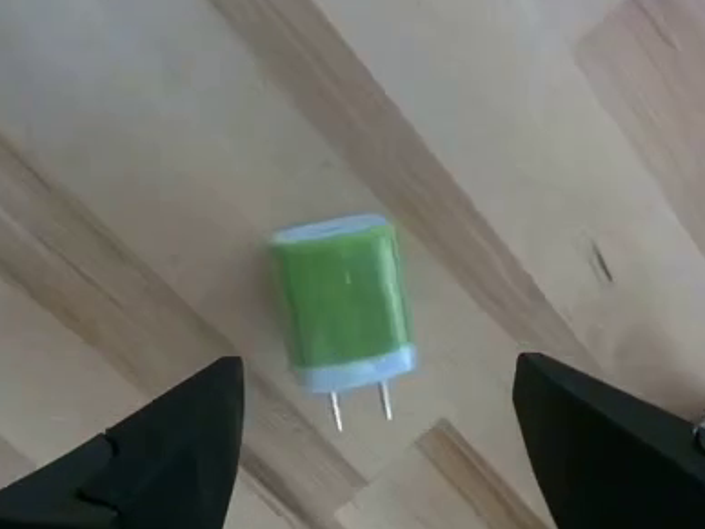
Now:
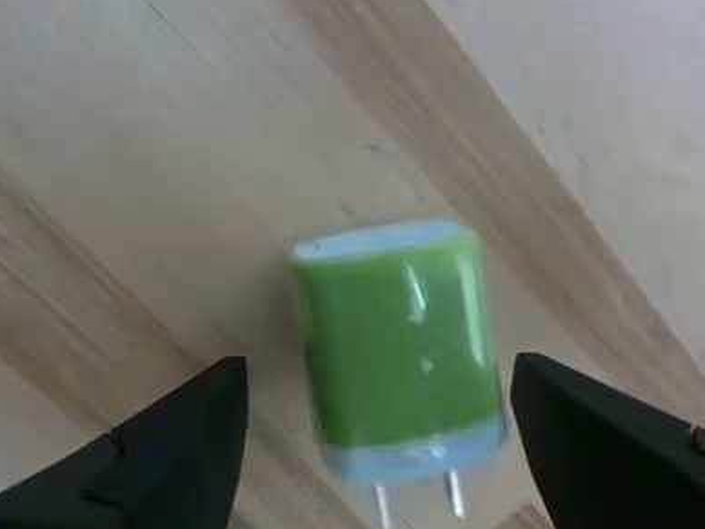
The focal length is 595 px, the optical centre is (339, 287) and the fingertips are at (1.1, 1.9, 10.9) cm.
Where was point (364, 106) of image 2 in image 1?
[318, 134]
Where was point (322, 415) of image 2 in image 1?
[292, 347]
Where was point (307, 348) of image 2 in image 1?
[282, 303]
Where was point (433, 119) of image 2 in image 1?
[367, 143]
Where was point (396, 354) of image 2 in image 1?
[341, 305]
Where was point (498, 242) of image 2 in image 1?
[414, 230]
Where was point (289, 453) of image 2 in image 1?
[270, 387]
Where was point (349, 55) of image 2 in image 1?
[306, 97]
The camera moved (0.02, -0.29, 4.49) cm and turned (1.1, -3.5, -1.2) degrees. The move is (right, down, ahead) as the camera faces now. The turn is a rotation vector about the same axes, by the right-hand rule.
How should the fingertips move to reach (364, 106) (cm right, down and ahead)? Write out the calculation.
Same point in image 1: (318, 134)
Lens distortion: small
Corrected for the turn = (318, 134) rotated by (-1.1, 3.5, 1.2) degrees = (357, 146)
Shift in y = 146 − 106 = 40 px
Pixels from centre = 146 − 287 = -141 px
Depth = (focal length × move down − pixels from centre × move ahead) ÷ shift = (595 × (-0.29) − (-141) × 4.49) ÷ 40 = (-172.55 − (-633.09)) ÷ 40 = 460.54 ÷ 40 = 11.5 cm
Right of the camera = (x − centre x) × depth ÷ focal length = (364 − 339) × 11.5 ÷ 595 = 0.5 cm
Down from the camera = (y − centre y) × depth ÷ focal length = (106 − 287) × 11.5 ÷ 595 = -3.5 cm
From the fingertips = (right, down, depth) − fingertips = (0.5, -3.5, 11.5) − (1.1, 1.9, 10.9) = (-0.6, -5.4, 0.6) cm
Between the fingers? no
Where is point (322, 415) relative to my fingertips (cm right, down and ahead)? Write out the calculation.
Same point in image 1: (292, 347)
Lens distortion: small
Corrected for the turn = (292, 347) rotated by (-1.1, 3.5, 1.2) degrees = (327, 358)
Shift in y = 358 − 415 = -57 px
Pixels from centre = 358 − 287 = 71 px
Depth = (focal length × move down − pixels from centre × move ahead) ÷ shift = (595 × (-0.29) − 71 × 4.49) ÷ (-57) = (-172.55 − 318.79) ÷ (-57) = -491.34 ÷ (-57) = 8.6 cm
Right of the camera = (x − centre x) × depth ÷ focal length = (322 − 339) × 8.6 ÷ 595 = -0.2 cm
Down from the camera = (y − centre y) × depth ÷ focal length = (415 − 287) × 8.6 ÷ 595 = 1.9 cm
From the fingertips = (right, down, depth) − fingertips = (-0.2, 1.9, 8.6) − (1.1, 1.9, 10.9) = (-1.3, 0.0, -2.3) cm
Between the fingers? yes
